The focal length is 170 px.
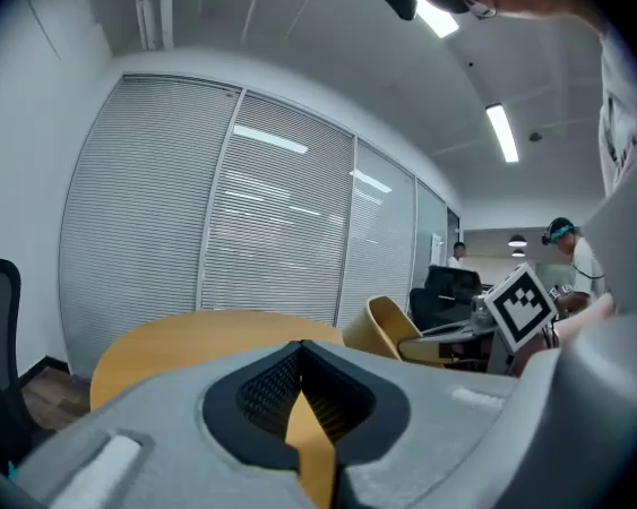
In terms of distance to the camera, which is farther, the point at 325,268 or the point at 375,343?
the point at 325,268

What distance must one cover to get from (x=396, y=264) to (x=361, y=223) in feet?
2.27

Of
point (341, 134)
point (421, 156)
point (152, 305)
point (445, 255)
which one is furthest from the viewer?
point (445, 255)

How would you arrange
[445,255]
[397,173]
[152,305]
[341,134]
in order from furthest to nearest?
1. [445,255]
2. [397,173]
3. [341,134]
4. [152,305]

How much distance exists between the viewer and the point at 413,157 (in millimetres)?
2141

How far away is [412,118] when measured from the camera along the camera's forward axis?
215.5 centimetres

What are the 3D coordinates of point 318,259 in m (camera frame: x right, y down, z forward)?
(0.001, 0.041, 1.358)

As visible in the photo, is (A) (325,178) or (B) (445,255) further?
(B) (445,255)

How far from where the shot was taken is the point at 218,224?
0.98 m

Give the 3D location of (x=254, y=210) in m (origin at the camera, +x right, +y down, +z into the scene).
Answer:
(-0.435, -0.299, 1.092)

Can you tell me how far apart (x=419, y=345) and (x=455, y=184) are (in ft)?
14.27

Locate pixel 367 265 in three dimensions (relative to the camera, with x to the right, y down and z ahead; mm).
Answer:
(473, 103, 1630)

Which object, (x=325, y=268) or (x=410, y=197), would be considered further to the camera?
(x=410, y=197)

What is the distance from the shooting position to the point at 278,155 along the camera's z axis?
3.830ft

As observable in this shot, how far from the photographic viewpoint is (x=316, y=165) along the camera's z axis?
4.377 ft

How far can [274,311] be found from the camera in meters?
1.18

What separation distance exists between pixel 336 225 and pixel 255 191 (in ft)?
2.33

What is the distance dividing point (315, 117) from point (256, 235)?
3.991 ft

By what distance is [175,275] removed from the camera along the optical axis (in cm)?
84.2

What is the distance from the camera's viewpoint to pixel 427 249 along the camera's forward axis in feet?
7.42

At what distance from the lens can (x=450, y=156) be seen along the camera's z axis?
2.76m

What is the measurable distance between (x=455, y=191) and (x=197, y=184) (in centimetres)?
436.4

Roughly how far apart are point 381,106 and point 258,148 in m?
1.90
